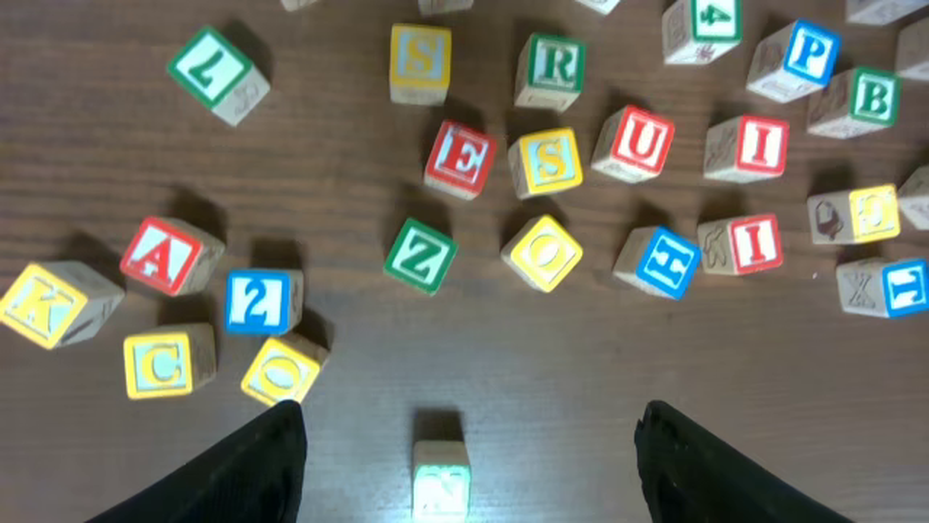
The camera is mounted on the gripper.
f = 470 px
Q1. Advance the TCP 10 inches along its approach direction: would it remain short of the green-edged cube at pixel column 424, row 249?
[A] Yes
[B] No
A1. [B] No

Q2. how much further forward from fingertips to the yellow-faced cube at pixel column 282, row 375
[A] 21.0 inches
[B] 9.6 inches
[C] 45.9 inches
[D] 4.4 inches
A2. [D] 4.4 inches

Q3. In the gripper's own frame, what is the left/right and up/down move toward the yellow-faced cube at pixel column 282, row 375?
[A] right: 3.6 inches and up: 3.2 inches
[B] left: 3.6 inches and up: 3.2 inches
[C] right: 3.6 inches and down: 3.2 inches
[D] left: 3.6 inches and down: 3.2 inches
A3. [D] left: 3.6 inches and down: 3.2 inches

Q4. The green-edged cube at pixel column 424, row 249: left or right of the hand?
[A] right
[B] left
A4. [B] left

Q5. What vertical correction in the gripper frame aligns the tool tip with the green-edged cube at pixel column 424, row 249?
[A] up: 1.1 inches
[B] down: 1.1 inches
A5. [B] down: 1.1 inches

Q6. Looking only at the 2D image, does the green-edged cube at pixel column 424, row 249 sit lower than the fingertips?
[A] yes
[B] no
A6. [B] no

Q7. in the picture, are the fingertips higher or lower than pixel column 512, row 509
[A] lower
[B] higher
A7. [B] higher

